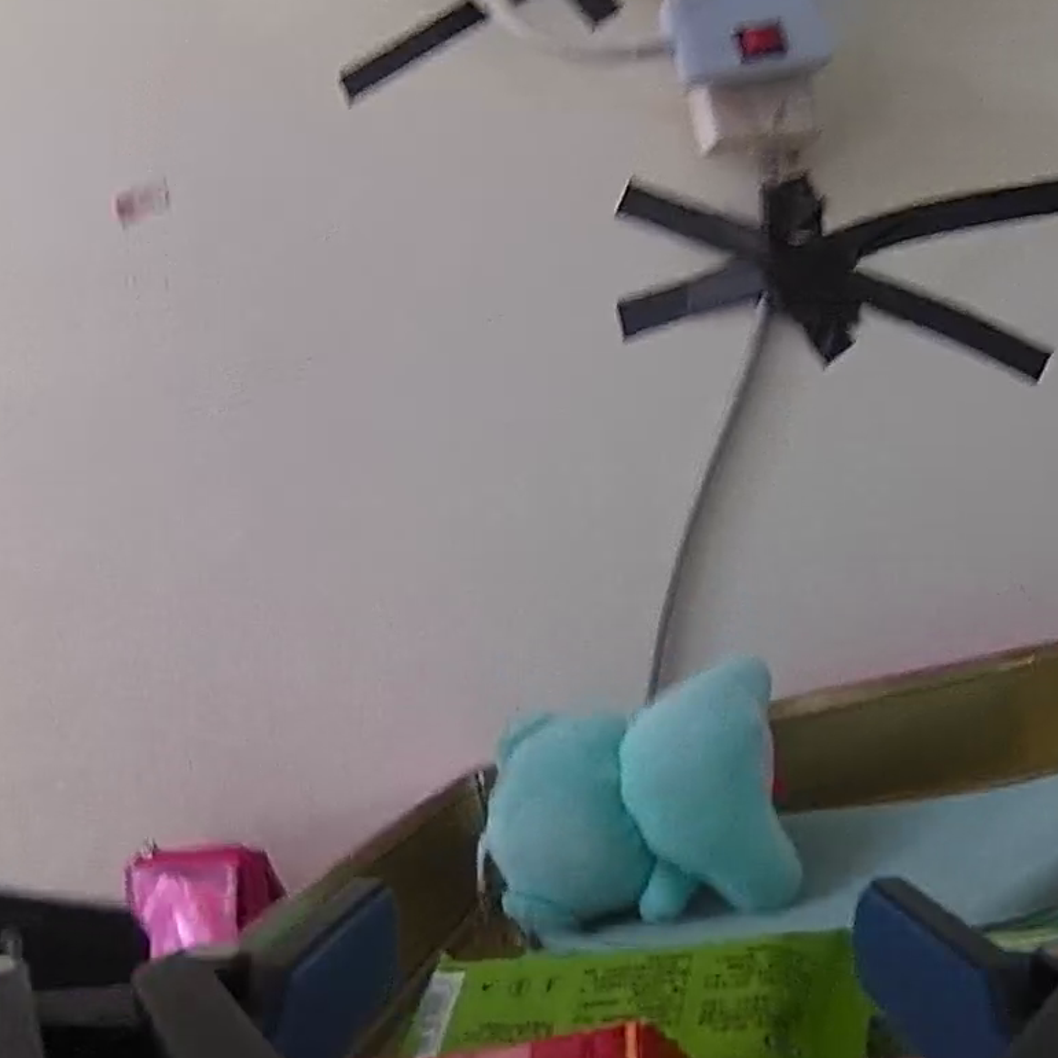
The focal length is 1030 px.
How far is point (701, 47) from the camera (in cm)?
35.3
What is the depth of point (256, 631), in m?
0.473
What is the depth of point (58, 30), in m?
0.418
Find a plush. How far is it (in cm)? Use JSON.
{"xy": [628, 800], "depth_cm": 33.8}
